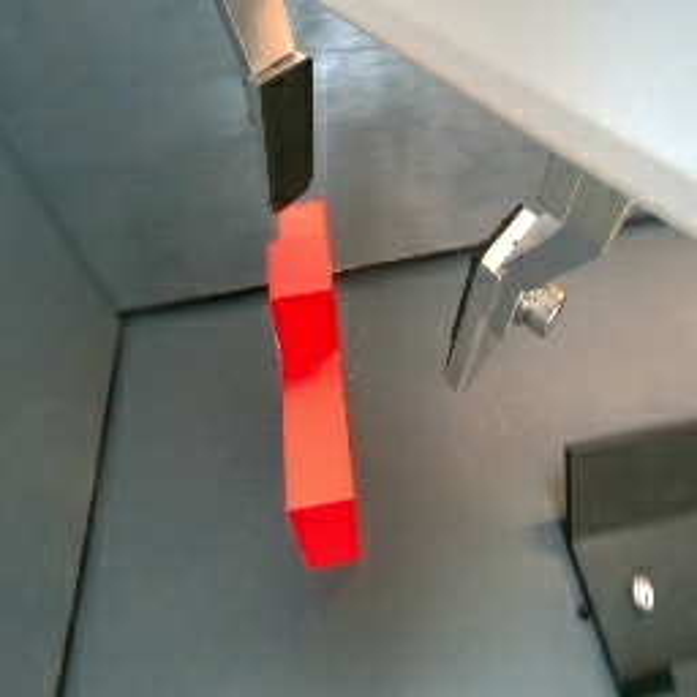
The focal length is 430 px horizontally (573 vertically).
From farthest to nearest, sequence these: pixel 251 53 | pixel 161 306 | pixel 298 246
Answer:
pixel 161 306
pixel 298 246
pixel 251 53

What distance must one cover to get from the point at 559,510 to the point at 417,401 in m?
0.095

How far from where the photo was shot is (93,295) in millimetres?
315

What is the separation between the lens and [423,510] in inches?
9.81

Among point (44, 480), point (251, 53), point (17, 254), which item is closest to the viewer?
point (251, 53)

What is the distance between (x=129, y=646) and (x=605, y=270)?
0.370 metres

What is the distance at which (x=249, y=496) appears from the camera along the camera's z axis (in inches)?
10.25

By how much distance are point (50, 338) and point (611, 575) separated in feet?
1.146

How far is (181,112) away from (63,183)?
0.317 feet

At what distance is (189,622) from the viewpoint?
0.753 feet

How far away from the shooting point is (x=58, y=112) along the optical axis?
0.309 meters

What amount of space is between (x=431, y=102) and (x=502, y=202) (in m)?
0.079

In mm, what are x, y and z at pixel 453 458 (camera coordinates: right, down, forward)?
(70, 50, 263)

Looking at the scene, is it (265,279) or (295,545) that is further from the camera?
(265,279)

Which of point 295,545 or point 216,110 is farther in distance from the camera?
point 216,110

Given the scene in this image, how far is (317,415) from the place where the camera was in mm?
205

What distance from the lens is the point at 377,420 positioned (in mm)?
279

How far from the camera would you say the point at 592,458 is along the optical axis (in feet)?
0.721

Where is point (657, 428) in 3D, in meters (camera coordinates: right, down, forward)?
(0.168, 0.031, 0.224)

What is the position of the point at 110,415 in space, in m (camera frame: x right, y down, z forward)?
(-0.160, 0.033, 0.294)

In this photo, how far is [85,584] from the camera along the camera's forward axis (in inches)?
9.54

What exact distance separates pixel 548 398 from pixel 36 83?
1.298 ft
